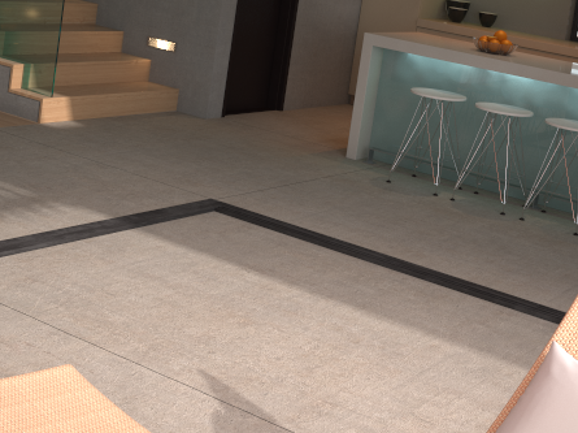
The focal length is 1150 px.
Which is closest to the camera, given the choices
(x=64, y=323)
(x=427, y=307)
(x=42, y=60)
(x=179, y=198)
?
(x=64, y=323)

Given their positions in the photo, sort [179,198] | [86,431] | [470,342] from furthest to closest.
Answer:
[179,198], [470,342], [86,431]

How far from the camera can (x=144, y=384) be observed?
4109 millimetres

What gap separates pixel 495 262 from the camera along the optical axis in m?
6.11

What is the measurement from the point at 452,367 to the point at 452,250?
5.35ft

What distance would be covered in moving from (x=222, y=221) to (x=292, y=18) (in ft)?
12.0

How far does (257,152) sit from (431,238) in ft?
6.27

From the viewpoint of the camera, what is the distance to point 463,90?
7.76 m

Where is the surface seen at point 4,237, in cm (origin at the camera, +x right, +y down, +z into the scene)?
(-130, 9, 538)

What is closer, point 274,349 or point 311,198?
point 274,349

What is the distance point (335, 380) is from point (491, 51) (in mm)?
3931

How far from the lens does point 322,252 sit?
5.91m

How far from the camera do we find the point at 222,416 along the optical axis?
3.95m

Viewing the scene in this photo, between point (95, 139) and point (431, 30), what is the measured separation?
11.8 feet

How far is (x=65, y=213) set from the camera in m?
5.87

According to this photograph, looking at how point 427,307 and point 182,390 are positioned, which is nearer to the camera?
point 182,390

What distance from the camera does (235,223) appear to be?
245 inches

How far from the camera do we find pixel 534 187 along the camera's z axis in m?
7.03

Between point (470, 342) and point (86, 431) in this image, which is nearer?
point (86, 431)

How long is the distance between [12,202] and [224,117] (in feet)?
10.7

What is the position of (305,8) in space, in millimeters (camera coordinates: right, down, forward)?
(139, -1742, 9561)

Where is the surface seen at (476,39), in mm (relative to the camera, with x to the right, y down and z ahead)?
(1279, -1197, 7738)

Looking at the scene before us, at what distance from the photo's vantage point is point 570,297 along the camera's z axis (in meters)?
5.69
